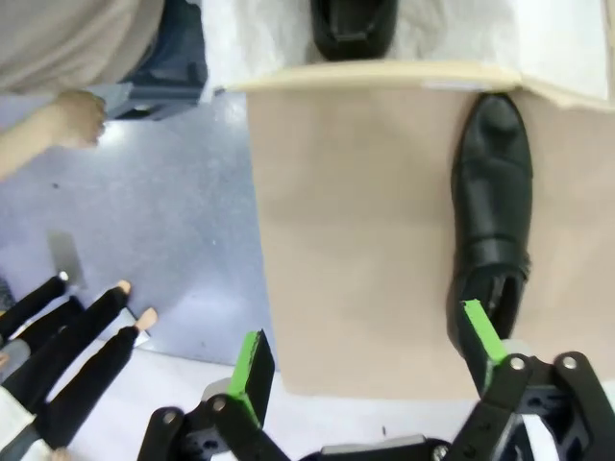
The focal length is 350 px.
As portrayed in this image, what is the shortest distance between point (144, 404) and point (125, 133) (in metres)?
1.865

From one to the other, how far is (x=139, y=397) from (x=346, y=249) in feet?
7.874

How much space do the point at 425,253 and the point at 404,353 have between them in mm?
147

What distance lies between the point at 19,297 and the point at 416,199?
9.962 feet

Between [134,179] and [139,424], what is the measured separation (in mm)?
2004

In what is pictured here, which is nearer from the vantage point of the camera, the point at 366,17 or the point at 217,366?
the point at 366,17

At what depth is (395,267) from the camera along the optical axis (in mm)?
387

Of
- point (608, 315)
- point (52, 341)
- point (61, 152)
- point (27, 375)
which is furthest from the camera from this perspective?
point (61, 152)

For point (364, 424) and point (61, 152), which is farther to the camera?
point (364, 424)

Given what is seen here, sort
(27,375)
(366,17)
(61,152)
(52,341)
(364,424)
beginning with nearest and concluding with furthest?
(366,17) < (27,375) < (52,341) < (61,152) < (364,424)

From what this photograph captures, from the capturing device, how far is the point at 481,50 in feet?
0.903

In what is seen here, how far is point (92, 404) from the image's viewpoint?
1227 millimetres

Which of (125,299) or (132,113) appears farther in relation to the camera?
(125,299)

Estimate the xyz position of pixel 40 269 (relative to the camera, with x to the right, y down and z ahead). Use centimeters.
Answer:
(-186.5, 22.4, 188.5)

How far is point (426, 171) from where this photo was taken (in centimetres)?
34.1

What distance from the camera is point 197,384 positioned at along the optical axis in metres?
1.884

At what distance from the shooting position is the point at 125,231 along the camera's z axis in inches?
62.50

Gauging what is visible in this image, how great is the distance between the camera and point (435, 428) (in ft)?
5.641

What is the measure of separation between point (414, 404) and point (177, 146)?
5.666 feet

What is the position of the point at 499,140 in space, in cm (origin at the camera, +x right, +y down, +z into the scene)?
(17.4, -8.9, 28.4)

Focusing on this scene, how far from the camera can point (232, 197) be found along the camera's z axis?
1395mm

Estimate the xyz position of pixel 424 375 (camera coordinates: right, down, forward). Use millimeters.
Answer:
(155, 190, 438)

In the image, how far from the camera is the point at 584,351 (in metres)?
0.384
